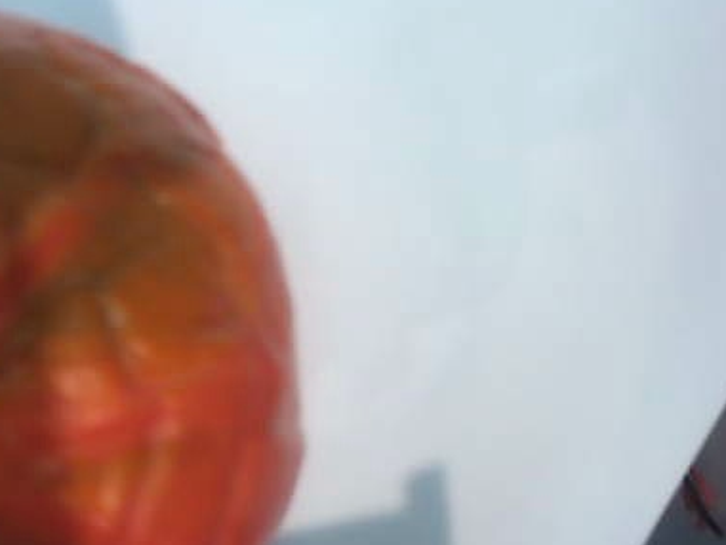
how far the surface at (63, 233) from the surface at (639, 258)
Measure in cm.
The distance is about 12.4 cm.
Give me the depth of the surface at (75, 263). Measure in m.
I'd say 0.077 m.
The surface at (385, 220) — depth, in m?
The camera is 0.148 m from the surface at (385, 220).
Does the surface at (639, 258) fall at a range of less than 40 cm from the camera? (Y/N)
Y
